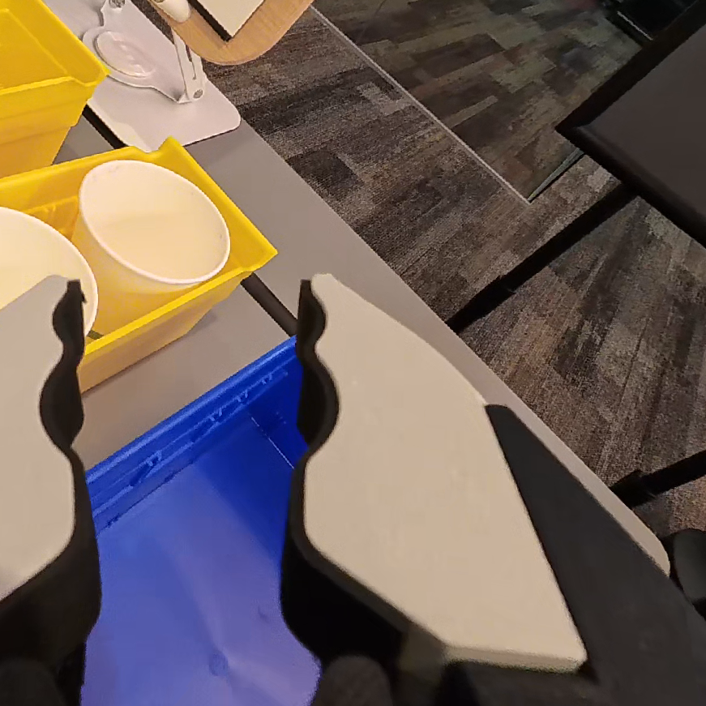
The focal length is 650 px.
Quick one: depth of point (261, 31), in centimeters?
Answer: Roughly 42.6 cm.
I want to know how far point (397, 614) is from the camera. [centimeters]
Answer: Point (397, 614) sits about 7.0 cm away.
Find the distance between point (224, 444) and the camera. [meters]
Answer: Roughly 0.424 m from the viewpoint.
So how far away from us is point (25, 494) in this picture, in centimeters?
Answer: Its depth is about 7.3 cm.
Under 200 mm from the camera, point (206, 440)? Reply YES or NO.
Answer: NO.
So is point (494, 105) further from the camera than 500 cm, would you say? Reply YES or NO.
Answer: NO.
